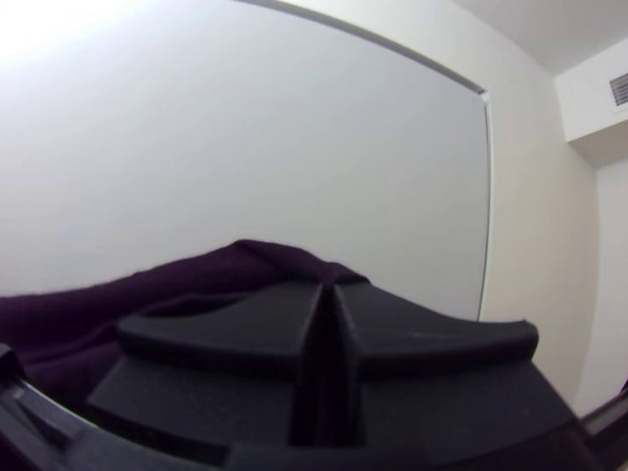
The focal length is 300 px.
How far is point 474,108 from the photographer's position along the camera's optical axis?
768 mm

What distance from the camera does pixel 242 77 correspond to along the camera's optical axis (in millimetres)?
578

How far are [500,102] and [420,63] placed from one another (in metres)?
0.35

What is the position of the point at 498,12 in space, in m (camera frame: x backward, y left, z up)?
(-0.787, -0.750, 0.886)

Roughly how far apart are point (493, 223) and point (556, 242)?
417mm

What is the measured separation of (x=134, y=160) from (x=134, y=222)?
0.12 meters

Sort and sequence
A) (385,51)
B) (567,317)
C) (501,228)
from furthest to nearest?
(567,317), (501,228), (385,51)

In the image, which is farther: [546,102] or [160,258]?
[546,102]

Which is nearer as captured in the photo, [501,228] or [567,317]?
[501,228]

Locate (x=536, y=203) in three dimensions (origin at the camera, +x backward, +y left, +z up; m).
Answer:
(-0.831, -0.775, 0.088)

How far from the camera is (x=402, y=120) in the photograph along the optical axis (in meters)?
0.68

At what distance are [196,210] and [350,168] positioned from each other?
332 millimetres

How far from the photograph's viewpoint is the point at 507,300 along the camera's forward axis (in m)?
0.75

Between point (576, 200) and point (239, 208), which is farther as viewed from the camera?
point (576, 200)

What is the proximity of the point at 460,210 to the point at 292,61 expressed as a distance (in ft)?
1.85

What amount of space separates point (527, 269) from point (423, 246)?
0.46 m

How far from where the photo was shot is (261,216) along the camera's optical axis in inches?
22.67

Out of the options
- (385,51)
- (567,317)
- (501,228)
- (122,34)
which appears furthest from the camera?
(567,317)

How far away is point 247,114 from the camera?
0.58 m

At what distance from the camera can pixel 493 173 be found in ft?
2.52

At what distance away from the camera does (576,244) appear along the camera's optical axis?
921mm

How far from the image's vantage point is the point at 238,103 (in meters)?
0.57

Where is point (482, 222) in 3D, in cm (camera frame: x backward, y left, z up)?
(-74.1, -46.8, 2.5)
